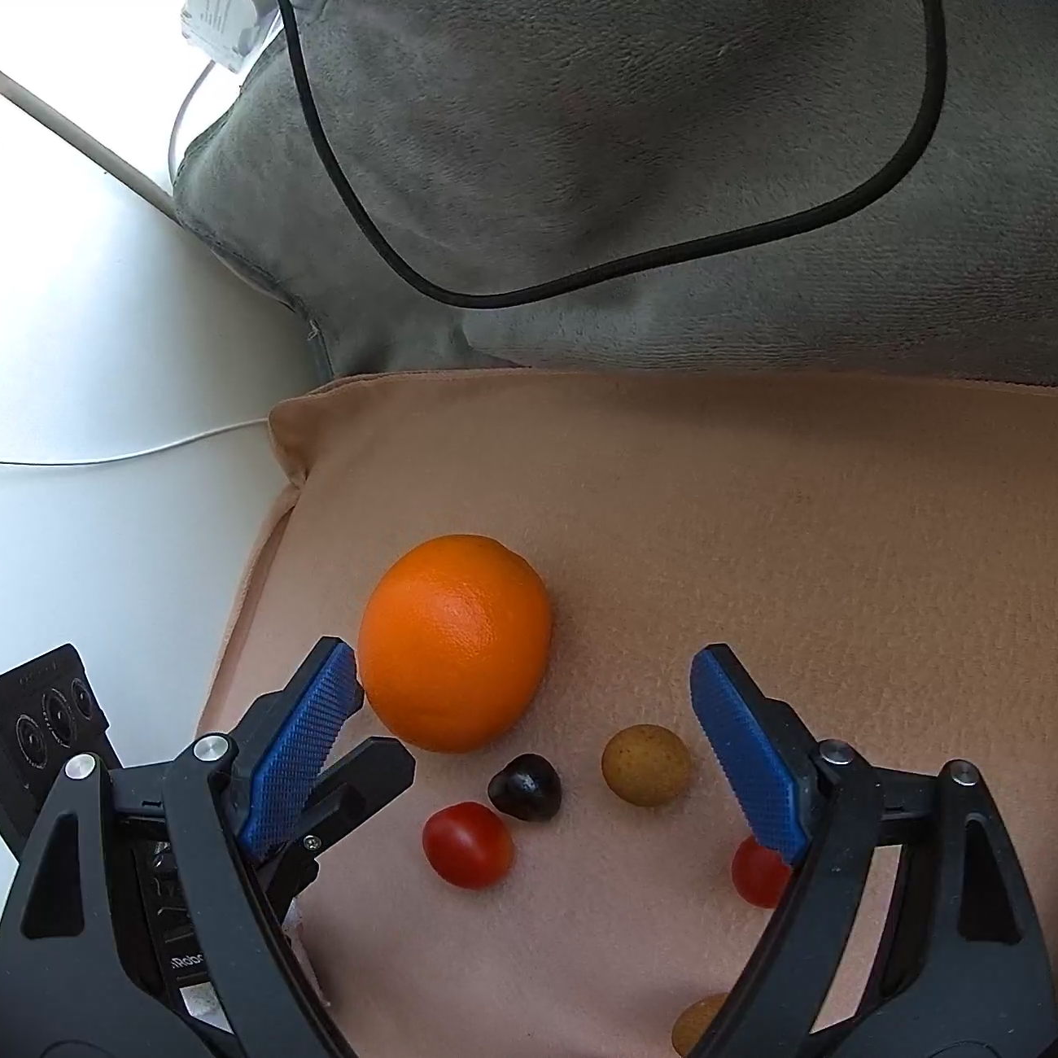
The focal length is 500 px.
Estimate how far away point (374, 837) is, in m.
0.184
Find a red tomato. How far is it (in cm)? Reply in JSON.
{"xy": [468, 845], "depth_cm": 14.0}
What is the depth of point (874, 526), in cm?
12.7
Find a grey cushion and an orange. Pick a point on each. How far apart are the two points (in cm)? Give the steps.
Grey cushion: pixel (639, 163), depth ≈ 10.4 cm
Orange: pixel (456, 641), depth ≈ 14.4 cm
Gap across the image ≈ 13.7 cm
Depth gap = 14.4 − 10.4 = 4.0 cm
Distance = √(gap across the image² + depth gap²) = √(13.7² + 4.0²) = 14.3 cm
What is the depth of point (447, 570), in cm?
15.4
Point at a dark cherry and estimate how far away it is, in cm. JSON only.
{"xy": [526, 786], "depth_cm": 14.4}
